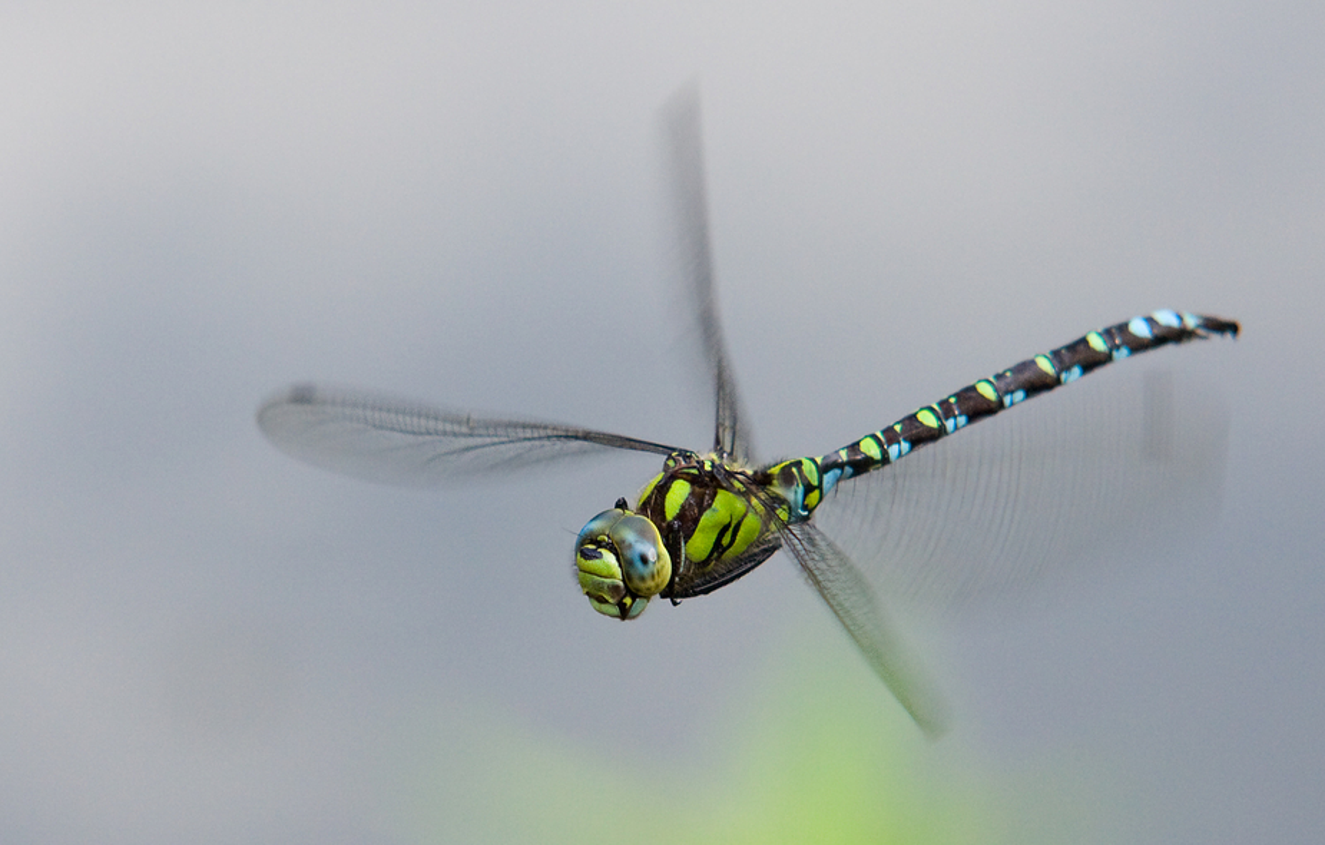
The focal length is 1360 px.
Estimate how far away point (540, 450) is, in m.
0.120
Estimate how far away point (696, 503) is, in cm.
11.2
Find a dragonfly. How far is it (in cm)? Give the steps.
Pixel: (724, 477)
Opposite edges: (265, 434), (1118, 491)
Span in the image = sqrt((1118 - 265)**2 + (491 - 434)**2) = 855 px
Actual span ~ 7.5 cm
Depth = focal length * actual span / span in the image = 1360 * 7.5 / 855 = 11.9 cm
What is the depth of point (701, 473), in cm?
11.4
